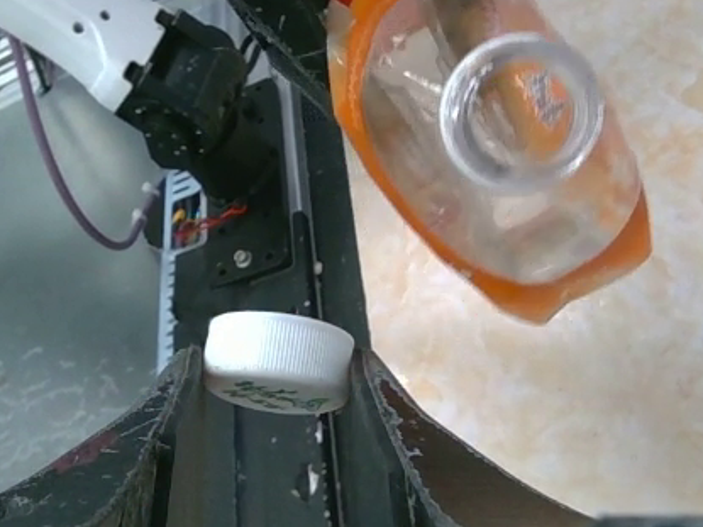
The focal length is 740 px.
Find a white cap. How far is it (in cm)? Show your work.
Pixel: (278, 353)
Opposite edges: (203, 355), (348, 370)
Span in pixels = √((348 - 203)² + (370 - 355)²) = 146 px
True span ≈ 2.7 cm
Depth = focal length × true span / span in pixels = 740 × 2.7 / 146 = 13.7 cm
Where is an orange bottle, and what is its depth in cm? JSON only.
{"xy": [473, 114], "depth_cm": 14.9}
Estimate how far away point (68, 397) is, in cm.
58.1
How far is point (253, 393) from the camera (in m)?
0.14
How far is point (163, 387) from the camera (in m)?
0.12
